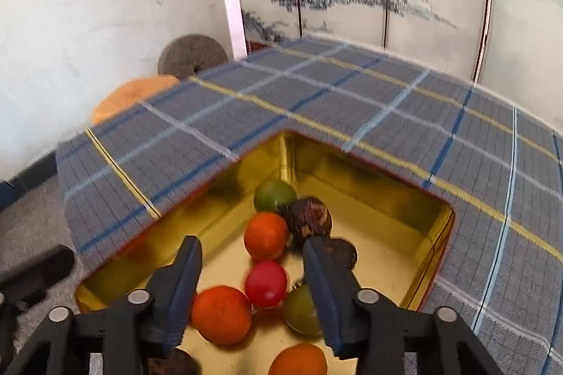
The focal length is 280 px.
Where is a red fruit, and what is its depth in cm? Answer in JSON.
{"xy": [265, 286], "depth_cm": 16.9}
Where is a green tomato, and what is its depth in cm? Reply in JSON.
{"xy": [297, 308], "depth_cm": 15.6}
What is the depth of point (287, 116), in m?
0.37
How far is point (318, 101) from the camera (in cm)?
39.1
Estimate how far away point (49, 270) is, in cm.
9.4
